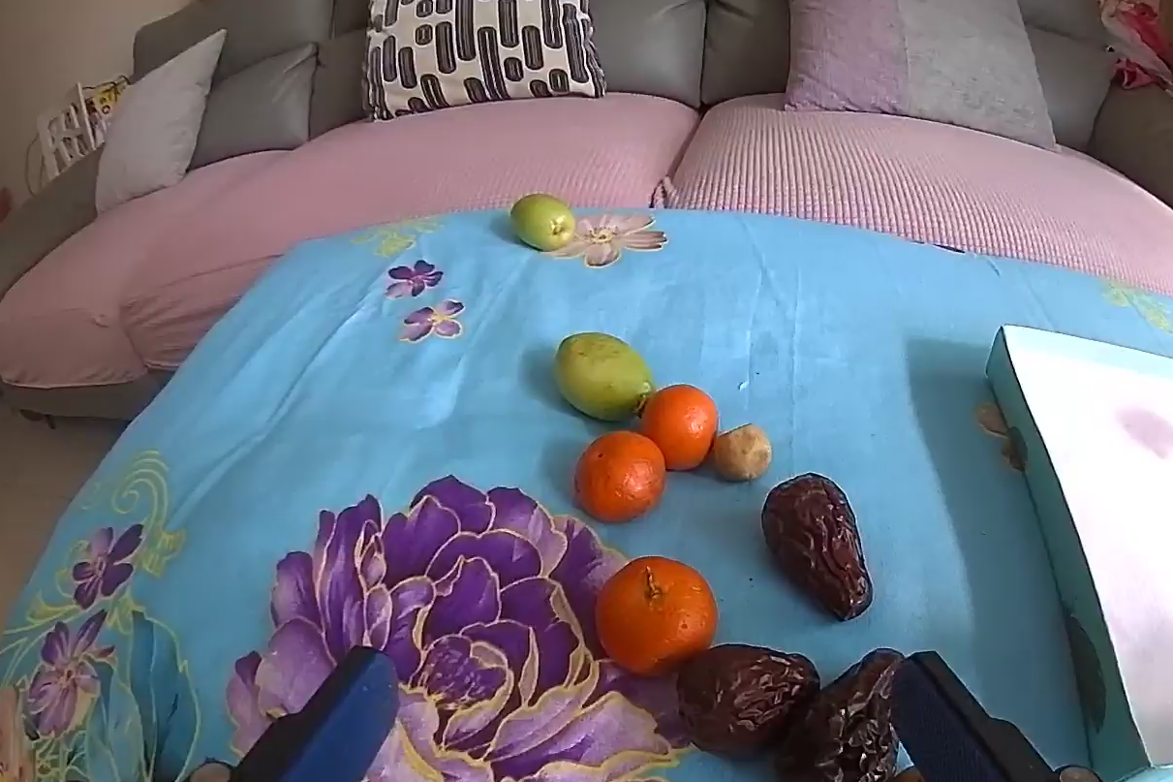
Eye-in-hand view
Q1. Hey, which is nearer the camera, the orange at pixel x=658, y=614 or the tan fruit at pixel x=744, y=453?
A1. orange

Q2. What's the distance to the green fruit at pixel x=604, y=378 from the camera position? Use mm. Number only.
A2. 261

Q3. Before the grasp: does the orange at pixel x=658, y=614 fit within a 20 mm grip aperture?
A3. No.

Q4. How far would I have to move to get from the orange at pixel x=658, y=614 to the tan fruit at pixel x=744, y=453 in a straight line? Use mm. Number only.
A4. 87

